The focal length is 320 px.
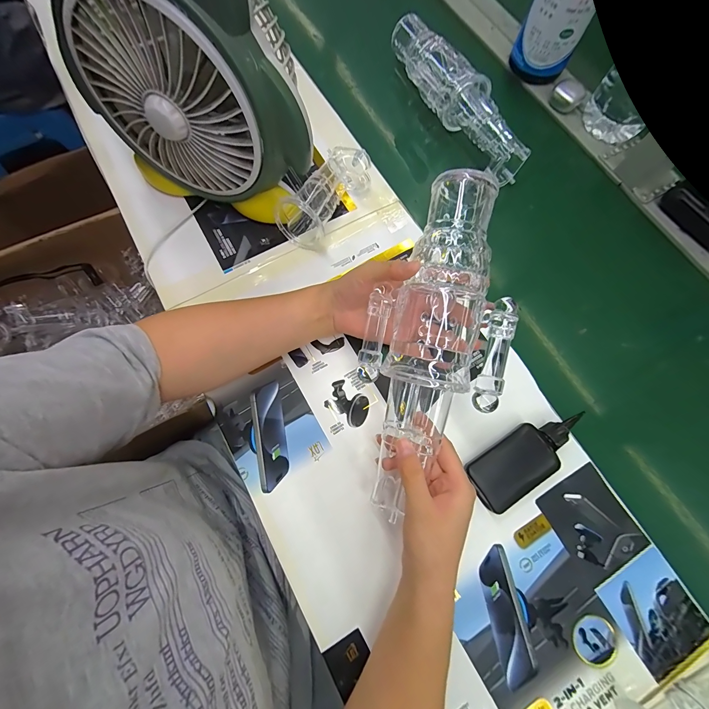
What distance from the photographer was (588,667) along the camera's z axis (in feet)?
1.004

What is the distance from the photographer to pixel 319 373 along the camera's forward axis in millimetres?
375

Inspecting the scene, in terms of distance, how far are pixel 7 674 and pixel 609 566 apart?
18.07 inches

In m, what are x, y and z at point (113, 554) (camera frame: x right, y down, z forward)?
(-0.151, 0.125, 0.202)

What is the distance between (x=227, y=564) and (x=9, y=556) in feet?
0.527

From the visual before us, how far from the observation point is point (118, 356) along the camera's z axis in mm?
282

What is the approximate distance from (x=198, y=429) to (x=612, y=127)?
799 mm

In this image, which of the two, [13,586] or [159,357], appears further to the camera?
[159,357]

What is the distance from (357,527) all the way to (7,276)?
2.438 feet

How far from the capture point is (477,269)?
10.46 inches

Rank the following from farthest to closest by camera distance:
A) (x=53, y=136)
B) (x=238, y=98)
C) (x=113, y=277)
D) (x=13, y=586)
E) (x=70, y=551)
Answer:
(x=53, y=136)
(x=113, y=277)
(x=238, y=98)
(x=70, y=551)
(x=13, y=586)

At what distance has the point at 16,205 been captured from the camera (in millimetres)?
925

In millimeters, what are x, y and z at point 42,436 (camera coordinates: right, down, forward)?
(-188, 49, 195)

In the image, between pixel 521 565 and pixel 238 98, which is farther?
pixel 521 565

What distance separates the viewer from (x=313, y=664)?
402mm

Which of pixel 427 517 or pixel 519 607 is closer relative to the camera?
pixel 427 517

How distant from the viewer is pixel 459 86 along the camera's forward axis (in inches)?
16.93

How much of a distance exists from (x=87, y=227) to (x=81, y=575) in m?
0.629

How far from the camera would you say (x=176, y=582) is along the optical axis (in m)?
0.230

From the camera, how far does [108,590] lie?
191 mm

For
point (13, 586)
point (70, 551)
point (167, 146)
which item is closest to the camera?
point (13, 586)

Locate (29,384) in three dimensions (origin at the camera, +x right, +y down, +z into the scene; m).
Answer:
(-0.204, 0.019, 0.203)

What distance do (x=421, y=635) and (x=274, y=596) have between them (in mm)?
188
